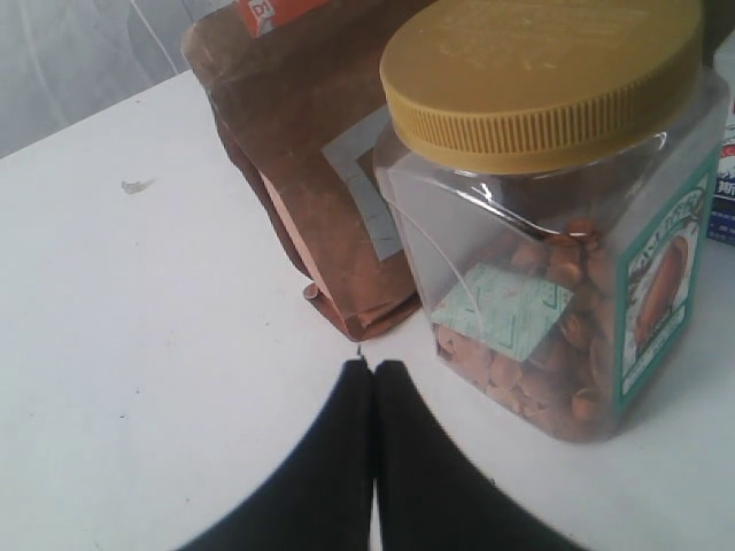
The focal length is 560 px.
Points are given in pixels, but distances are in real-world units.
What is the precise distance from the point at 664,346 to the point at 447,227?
0.373 feet

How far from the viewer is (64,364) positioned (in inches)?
13.81

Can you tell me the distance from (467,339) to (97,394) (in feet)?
0.724

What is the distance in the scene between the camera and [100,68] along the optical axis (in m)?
0.704

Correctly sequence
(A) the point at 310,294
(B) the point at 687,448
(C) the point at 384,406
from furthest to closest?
(A) the point at 310,294
(B) the point at 687,448
(C) the point at 384,406

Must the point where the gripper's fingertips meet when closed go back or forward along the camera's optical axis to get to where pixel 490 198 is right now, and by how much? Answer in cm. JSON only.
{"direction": "forward", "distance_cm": 4.3}

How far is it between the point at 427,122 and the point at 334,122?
105 mm

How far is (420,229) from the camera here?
202 mm

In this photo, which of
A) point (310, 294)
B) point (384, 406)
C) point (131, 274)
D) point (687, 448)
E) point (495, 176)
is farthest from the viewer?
point (131, 274)

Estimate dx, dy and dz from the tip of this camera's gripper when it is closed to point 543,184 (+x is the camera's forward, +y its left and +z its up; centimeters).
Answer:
(3.7, -4.7, 5.0)

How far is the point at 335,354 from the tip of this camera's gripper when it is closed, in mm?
182

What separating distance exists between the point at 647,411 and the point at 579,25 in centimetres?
15.9

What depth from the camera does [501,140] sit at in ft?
0.457

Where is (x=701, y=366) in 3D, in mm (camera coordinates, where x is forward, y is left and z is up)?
(241, -141, -49)

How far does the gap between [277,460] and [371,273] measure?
0.318ft

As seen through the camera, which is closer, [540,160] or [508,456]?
[540,160]

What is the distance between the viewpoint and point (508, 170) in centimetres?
14.6

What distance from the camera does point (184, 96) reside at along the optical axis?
2.032 ft

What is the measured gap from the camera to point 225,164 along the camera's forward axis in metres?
0.484

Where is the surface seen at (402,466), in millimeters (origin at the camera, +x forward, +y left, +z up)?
(77, -5, -30)

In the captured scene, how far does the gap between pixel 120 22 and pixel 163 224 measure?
0.382m

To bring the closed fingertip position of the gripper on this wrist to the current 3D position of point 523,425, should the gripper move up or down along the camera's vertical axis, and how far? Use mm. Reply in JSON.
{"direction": "down", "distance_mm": 43}

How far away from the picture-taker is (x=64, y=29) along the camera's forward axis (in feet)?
2.191

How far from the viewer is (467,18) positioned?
178 mm

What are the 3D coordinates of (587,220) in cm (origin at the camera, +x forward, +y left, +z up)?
(15.5, -6.0, 0.8)

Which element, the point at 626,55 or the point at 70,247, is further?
the point at 70,247

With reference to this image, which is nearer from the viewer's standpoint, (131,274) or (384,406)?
(384,406)
